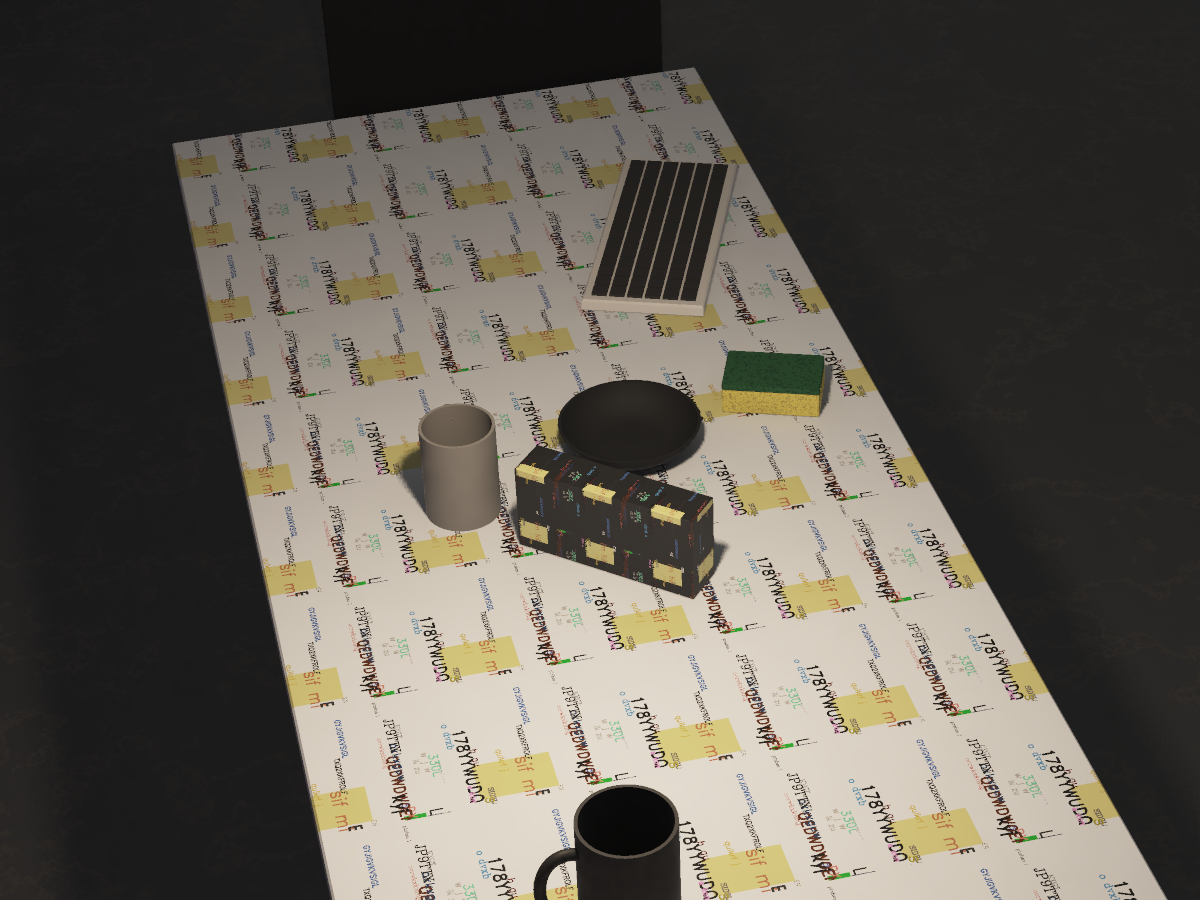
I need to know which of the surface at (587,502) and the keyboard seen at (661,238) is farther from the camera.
The keyboard seen at (661,238)

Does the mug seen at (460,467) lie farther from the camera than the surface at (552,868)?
Yes

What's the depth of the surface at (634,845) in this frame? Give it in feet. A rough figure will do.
7 feet

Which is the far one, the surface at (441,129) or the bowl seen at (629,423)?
The surface at (441,129)

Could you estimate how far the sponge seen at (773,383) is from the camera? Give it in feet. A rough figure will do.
9 feet

